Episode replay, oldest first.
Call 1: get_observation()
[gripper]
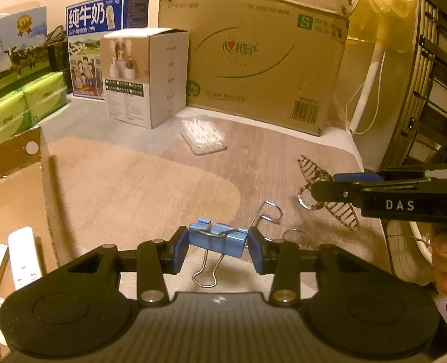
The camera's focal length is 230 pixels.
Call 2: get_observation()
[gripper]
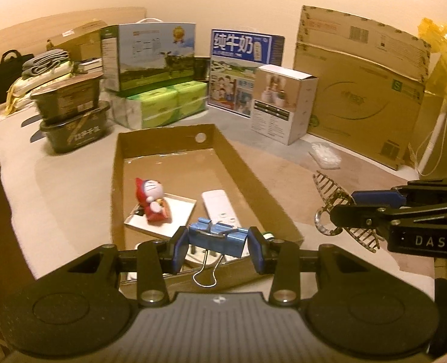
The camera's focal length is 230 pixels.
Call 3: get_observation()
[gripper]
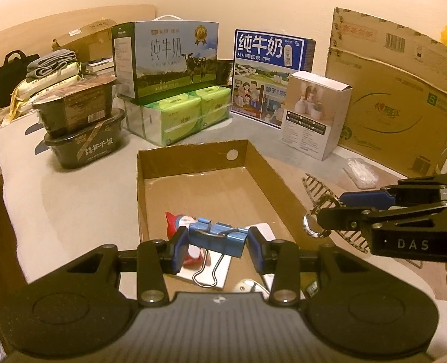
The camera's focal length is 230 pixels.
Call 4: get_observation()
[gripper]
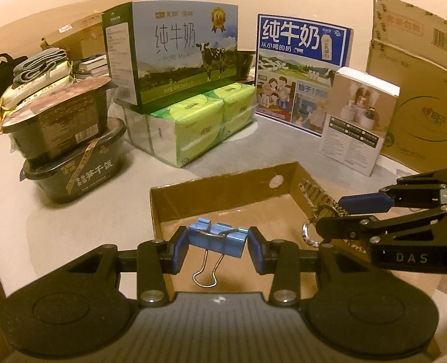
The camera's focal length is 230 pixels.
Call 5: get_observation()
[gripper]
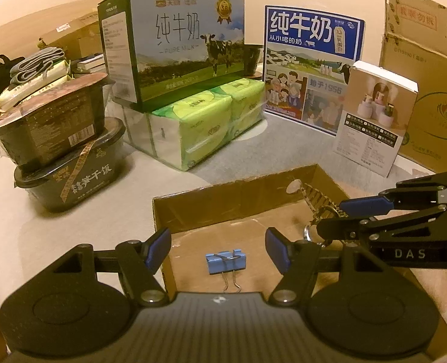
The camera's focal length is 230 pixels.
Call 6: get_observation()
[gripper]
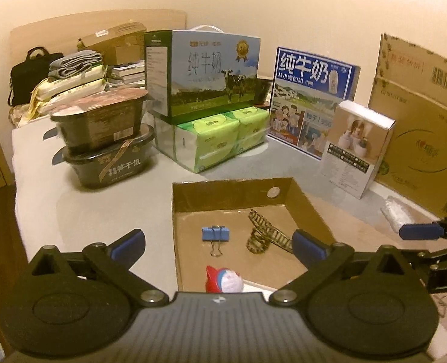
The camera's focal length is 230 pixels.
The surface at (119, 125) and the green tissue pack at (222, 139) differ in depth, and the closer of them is the surface at (119, 125).
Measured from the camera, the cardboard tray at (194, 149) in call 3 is 16 inches away.
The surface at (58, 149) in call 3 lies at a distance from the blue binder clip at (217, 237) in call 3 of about 17 inches.
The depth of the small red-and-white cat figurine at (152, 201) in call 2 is 12 inches.
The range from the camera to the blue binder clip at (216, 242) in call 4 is 6 inches.
